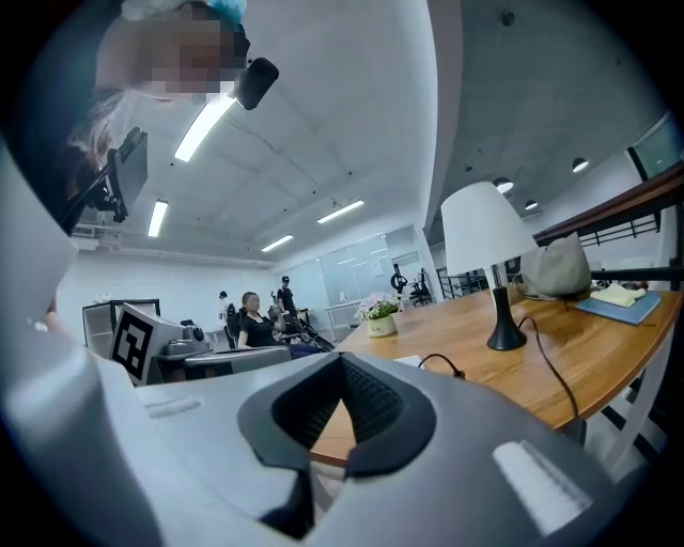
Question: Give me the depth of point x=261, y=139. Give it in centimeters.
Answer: 204.3 cm

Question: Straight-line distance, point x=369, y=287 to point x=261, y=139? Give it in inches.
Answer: 157.3 in

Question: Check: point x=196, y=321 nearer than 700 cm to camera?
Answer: yes

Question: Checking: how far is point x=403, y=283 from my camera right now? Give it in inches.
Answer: 64.9 in

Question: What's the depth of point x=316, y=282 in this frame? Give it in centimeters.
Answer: 491.4 cm

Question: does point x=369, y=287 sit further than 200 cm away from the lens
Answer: yes

